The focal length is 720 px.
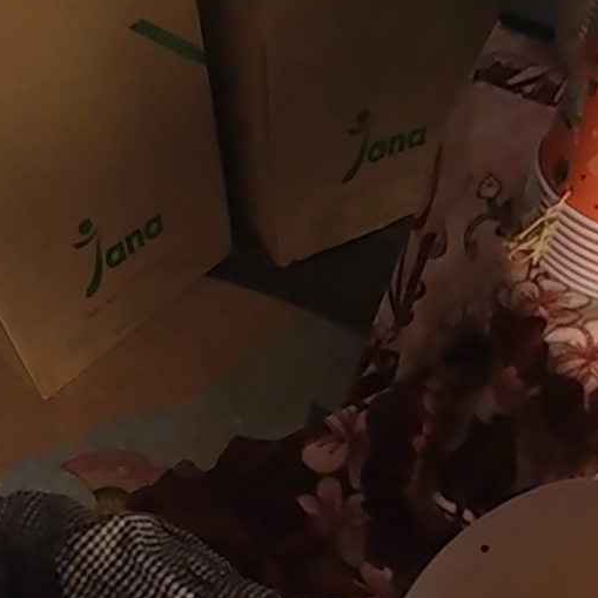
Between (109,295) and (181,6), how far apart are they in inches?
20.82

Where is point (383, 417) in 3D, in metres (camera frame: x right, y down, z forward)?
(0.067, 0.096, 0.577)

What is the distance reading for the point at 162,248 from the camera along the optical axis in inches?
56.92

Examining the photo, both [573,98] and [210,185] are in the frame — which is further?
[210,185]

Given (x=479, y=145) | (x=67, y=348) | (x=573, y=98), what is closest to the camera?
(x=573, y=98)

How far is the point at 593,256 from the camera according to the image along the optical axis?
515 millimetres

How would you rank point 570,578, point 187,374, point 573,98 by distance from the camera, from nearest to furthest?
1. point 570,578
2. point 573,98
3. point 187,374

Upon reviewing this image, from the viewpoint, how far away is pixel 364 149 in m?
1.561

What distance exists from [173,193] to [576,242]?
1.009 metres

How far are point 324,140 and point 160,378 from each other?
60.5cm

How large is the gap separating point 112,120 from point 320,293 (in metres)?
0.647

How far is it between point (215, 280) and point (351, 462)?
3.717 ft

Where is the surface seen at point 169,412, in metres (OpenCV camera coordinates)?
(-0.272, 0.240, 1.480)

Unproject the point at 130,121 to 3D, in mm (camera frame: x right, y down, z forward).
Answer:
(-296, -307, 1267)

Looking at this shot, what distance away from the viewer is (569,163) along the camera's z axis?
494 millimetres

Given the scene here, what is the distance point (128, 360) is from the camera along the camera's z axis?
1518mm

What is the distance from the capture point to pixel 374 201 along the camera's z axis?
164.7 centimetres

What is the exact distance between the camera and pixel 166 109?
132.2 centimetres

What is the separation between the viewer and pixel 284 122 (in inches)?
56.99

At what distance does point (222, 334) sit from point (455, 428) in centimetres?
105.9

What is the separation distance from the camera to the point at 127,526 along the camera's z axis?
1.142 ft

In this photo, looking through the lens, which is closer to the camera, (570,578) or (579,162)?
(570,578)

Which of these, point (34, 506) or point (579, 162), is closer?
point (34, 506)
